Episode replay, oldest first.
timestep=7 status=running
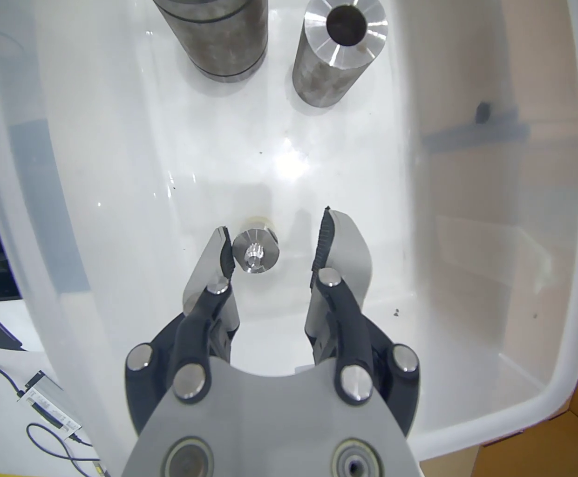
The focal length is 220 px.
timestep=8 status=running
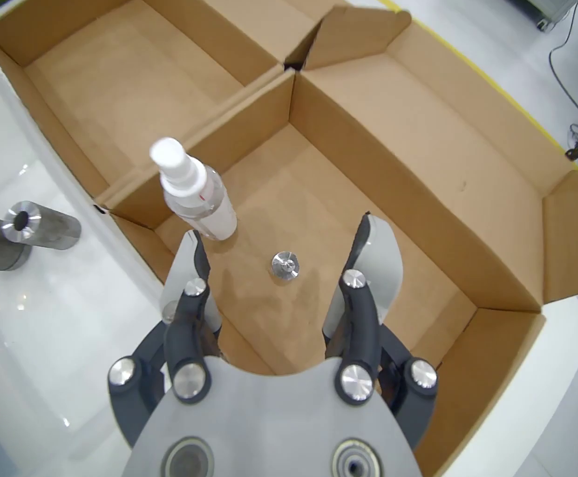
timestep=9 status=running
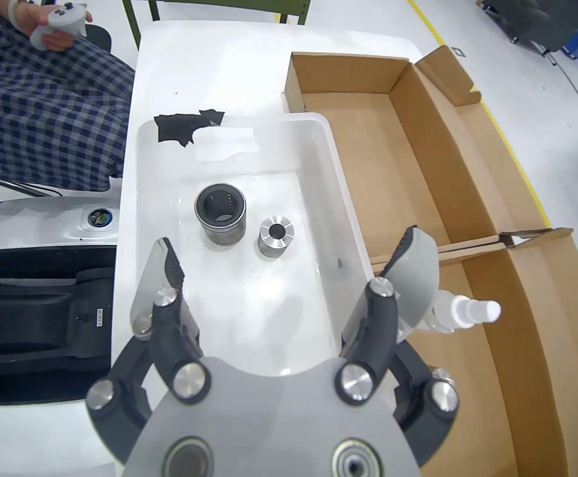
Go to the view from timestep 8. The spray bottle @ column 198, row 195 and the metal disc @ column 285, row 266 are 0.117 metres apart.
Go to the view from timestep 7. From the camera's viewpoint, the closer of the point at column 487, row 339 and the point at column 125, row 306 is the point at column 487, row 339.
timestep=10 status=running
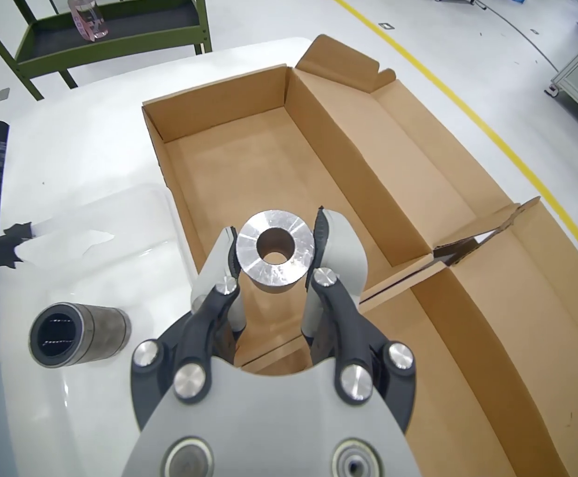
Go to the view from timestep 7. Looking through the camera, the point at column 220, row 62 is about 0.110 metres away.
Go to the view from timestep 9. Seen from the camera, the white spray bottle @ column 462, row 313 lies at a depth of 0.172 metres.
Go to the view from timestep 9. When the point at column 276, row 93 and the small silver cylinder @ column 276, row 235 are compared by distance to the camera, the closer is the small silver cylinder @ column 276, row 235.
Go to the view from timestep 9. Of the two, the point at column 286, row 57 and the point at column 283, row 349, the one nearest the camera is the point at column 283, row 349.
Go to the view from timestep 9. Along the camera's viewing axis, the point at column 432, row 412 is 0.067 metres out.
